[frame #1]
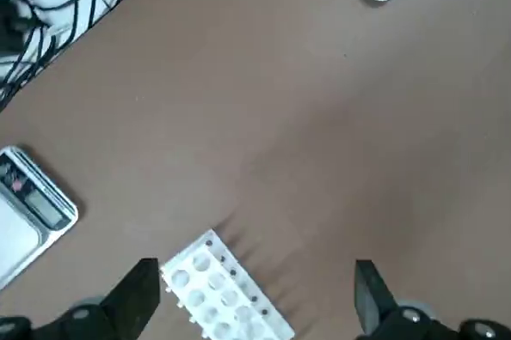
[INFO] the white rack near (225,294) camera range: 443 mm
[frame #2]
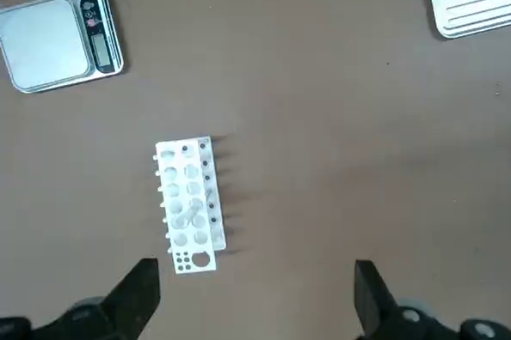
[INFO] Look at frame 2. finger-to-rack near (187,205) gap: 417 mm
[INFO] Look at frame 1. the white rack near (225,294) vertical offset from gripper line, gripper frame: down 168 mm
